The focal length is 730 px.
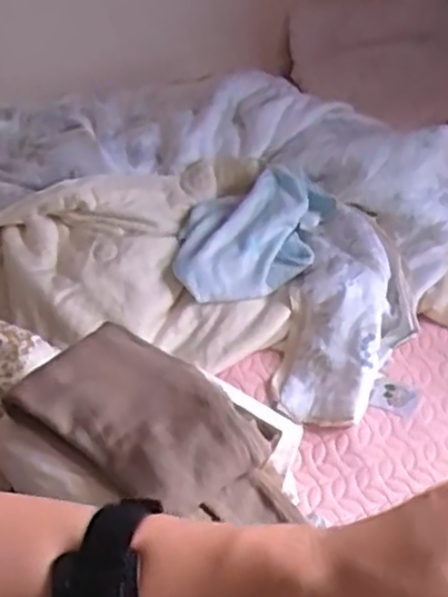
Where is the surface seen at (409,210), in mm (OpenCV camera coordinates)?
(316, -150, 1231)

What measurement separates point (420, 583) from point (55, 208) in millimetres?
1006

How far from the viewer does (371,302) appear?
1118 millimetres

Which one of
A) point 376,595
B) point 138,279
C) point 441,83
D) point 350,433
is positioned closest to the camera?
point 376,595

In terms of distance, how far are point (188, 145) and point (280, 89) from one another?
0.216 m

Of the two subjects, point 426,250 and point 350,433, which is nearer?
point 350,433

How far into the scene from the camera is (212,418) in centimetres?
70.5

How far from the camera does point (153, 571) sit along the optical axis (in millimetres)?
312

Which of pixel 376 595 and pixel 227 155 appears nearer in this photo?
pixel 376 595

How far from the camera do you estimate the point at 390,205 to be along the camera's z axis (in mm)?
1262

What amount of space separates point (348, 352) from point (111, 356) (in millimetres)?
466

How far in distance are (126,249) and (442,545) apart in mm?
928

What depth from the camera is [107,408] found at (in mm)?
721

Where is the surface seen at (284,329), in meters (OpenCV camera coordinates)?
(0.097, 0.050, 1.172)

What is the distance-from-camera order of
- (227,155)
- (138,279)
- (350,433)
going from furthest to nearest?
(227,155) > (138,279) > (350,433)

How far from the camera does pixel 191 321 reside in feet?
3.845

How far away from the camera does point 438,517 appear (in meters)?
0.301

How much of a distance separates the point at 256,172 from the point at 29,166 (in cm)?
39.8

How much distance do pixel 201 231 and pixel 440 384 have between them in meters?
0.461

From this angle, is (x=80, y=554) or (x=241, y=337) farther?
(x=241, y=337)

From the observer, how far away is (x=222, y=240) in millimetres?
1186

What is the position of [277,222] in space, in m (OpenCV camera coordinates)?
(0.088, -0.123, 1.196)

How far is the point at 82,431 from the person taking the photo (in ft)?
2.345
